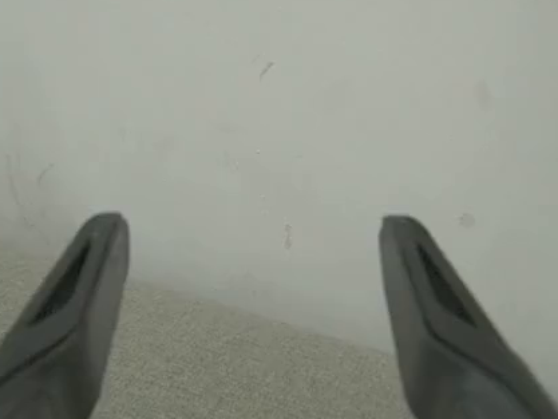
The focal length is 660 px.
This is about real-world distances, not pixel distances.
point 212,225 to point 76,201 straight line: 0.133 m
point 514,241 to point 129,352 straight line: 0.257 m
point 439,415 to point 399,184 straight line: 0.380 m
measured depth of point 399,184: 0.456 m
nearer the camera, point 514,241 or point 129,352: point 129,352
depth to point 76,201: 0.575 m
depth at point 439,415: 0.083 m
